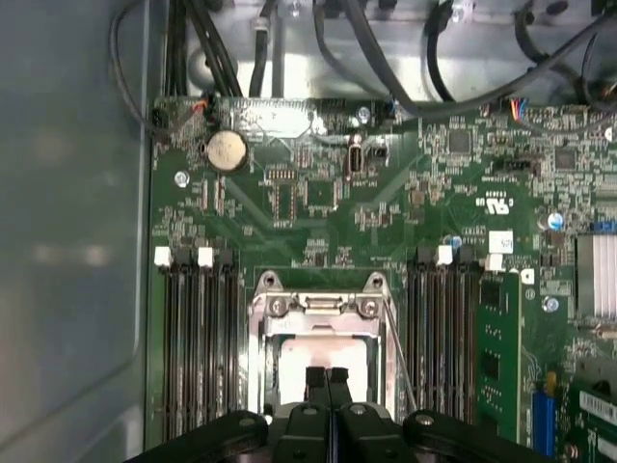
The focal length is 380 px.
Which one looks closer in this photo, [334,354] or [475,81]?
[334,354]

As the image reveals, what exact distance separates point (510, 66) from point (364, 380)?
0.194 m

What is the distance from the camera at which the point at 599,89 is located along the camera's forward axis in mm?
212

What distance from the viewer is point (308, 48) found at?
8.55 inches

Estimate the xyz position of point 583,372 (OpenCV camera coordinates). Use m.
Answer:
(0.128, 0.063, 0.174)

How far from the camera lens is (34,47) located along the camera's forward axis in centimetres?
11.4

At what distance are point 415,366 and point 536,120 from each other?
0.147 meters

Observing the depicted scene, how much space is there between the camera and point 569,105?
0.205 meters

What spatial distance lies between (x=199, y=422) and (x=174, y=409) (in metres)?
0.014

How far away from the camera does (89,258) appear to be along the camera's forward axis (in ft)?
0.483

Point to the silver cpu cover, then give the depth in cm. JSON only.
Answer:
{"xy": [318, 306], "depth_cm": 19.2}

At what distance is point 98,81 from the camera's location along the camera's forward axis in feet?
0.497

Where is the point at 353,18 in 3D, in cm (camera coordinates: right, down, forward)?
(1.8, -8.1, 14.2)

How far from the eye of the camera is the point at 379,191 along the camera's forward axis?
0.201 m

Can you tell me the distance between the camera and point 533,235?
20.2 centimetres

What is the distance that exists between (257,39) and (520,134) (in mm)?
155

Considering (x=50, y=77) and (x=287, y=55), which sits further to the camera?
(x=287, y=55)

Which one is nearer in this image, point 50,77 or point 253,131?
point 50,77
